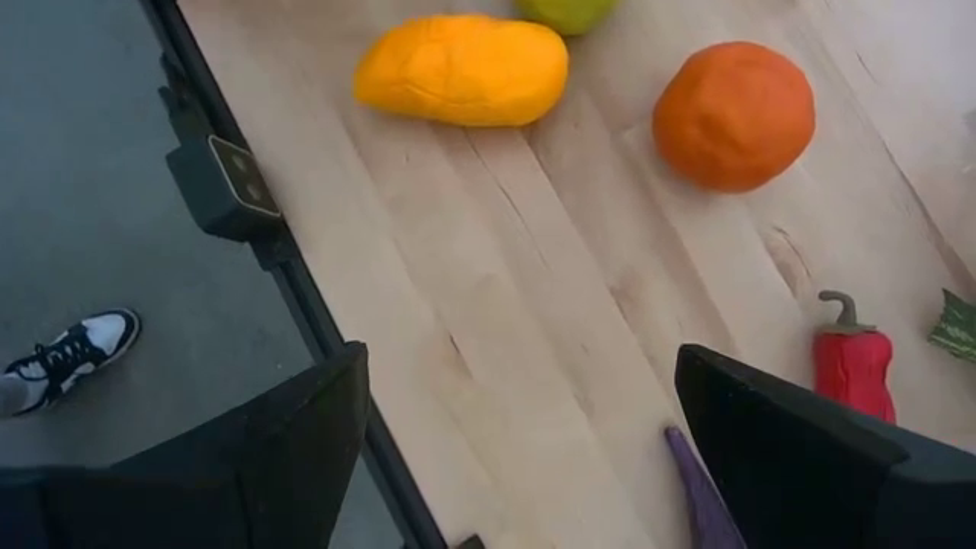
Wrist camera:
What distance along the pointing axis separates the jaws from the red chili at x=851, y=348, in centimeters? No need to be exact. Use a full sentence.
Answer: To be level with the red chili at x=851, y=348, the gripper must still advance 13 centimeters.
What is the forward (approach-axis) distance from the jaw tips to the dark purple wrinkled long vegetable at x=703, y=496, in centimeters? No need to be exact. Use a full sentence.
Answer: Along the gripper's pointing direction, the dark purple wrinkled long vegetable at x=703, y=496 lies ahead of the fingertips by 11 centimeters.
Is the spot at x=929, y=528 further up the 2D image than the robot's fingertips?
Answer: No.
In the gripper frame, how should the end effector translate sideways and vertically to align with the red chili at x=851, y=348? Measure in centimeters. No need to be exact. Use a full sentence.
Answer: The in-plane displacement from the gripper axis to the red chili at x=851, y=348 amounts to 18 centimeters right and 7 centimeters down.
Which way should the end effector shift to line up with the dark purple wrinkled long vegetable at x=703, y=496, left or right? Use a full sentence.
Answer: To bring the tool in line with the dark purple wrinkled long vegetable at x=703, y=496, nudge it right.
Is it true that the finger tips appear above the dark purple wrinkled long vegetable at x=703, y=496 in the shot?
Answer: Yes.
